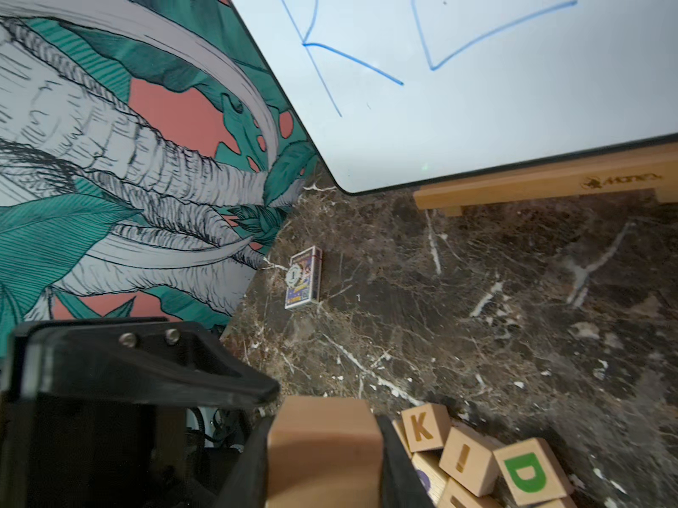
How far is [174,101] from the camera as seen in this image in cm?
46.8

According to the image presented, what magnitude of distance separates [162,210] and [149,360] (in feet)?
1.600

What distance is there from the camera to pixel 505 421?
22.8cm

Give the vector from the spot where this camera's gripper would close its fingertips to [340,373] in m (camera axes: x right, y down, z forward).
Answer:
(0.006, 0.085, 0.256)

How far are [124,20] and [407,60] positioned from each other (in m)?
0.447

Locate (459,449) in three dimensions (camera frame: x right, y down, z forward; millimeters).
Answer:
(89, 135, 214)

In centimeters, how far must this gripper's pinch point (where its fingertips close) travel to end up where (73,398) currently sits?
9.0

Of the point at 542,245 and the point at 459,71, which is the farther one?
the point at 542,245

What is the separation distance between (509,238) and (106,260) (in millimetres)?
603

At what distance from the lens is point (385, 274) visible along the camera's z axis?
14.22 inches

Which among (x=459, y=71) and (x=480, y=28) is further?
(x=459, y=71)

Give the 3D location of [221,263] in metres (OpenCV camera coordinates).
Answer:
(-0.252, 0.020, 0.595)

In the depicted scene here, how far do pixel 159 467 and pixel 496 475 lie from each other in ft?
0.711

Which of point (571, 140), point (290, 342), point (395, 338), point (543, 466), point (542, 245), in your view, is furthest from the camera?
point (290, 342)

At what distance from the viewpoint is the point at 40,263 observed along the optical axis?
42.6cm

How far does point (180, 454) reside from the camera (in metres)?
0.140

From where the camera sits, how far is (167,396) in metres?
0.095

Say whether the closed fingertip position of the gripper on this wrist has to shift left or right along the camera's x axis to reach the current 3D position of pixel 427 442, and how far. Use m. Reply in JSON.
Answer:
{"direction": "right", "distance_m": 0.075}

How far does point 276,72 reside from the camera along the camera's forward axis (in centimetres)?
30.9

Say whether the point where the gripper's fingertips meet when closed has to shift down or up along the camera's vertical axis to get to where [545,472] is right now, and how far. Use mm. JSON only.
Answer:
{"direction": "down", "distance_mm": 74}

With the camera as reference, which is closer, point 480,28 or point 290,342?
point 480,28

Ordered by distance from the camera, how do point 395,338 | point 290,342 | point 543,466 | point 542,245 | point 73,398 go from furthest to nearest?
point 290,342 → point 395,338 → point 542,245 → point 543,466 → point 73,398

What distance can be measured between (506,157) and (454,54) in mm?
86

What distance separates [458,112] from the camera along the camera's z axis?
0.786 ft

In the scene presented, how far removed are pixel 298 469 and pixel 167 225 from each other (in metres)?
0.549

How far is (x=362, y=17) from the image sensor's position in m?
0.228

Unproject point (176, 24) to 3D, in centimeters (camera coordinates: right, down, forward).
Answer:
(-25.8, -33.8, 44.4)
